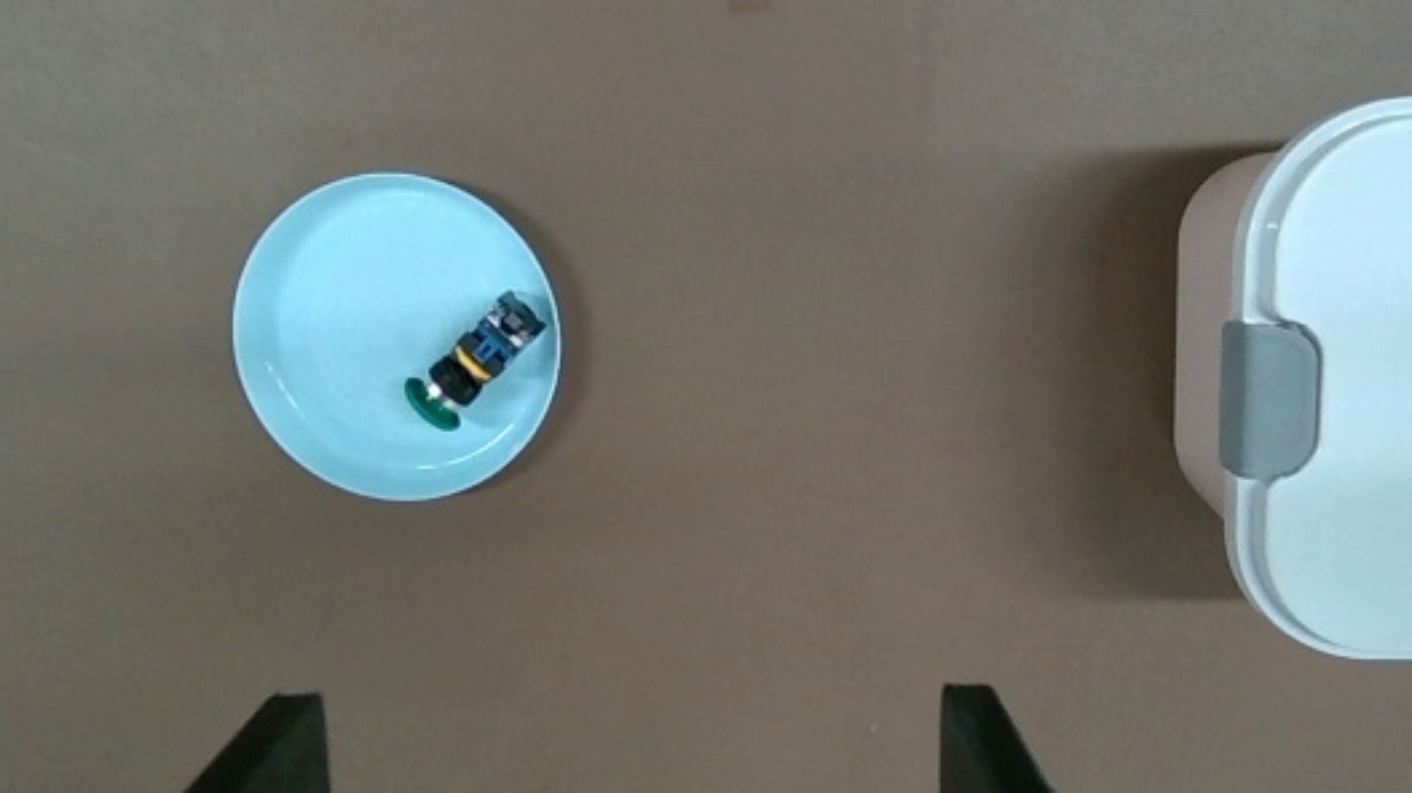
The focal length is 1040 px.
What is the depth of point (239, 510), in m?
0.61
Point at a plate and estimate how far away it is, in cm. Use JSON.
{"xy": [336, 368], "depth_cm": 59.4}
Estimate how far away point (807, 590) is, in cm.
60.4
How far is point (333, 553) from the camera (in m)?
0.61
